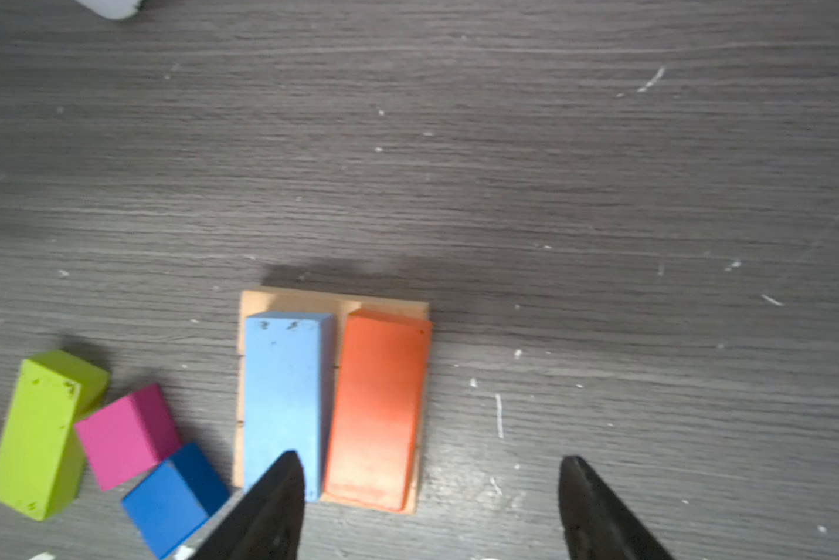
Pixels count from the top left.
(1) Looking from the camera, should the label 'the dark blue cube at pixel <179, 496> is on the left of the orange block at pixel <383, 364>' be rejected?
Solution: no
(2) If this photo were mirrored left-to-right, would the lime bar then appear to the left of the orange block at pixel <383, 364>?
Solution: no
(3) If the camera rolled a half turn around its lens axis, which side of the image would the lime bar be on, right or left?
Solution: right
(4) Suppose the image is mirrored top-to-bottom; is the dark blue cube at pixel <179, 496> then positioned lower in it than the lime bar?
Solution: no
